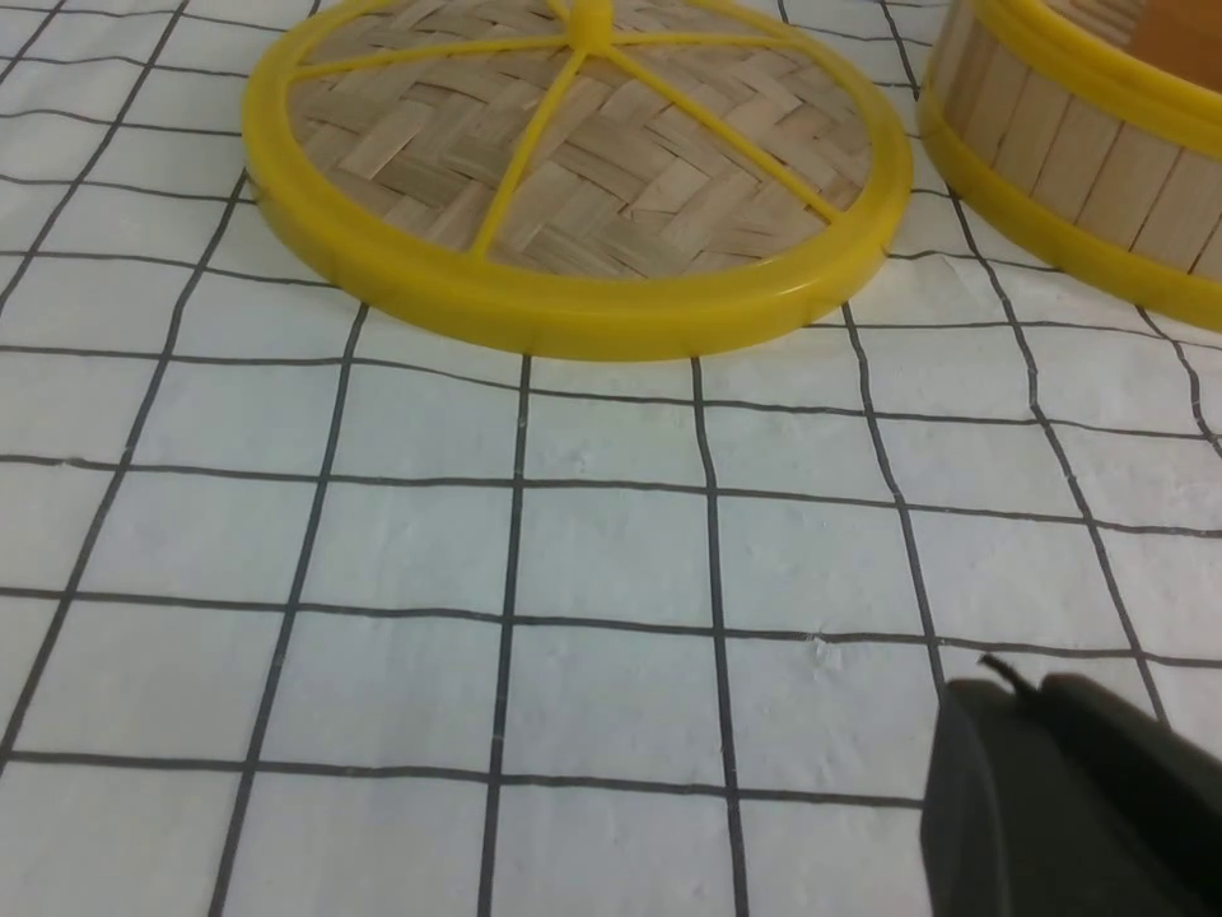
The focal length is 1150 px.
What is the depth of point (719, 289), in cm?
31.6
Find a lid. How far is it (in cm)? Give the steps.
Location: (581, 180)
Opposite edges: (253, 180), (912, 180)
Size in the image = 912 - 253 = 659 px
True size ≈ 20.5 cm
Depth = focal length · true size / size in the image = 1150 · 20.5 / 659 = 35.8 cm
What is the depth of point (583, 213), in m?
0.328
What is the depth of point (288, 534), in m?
0.262
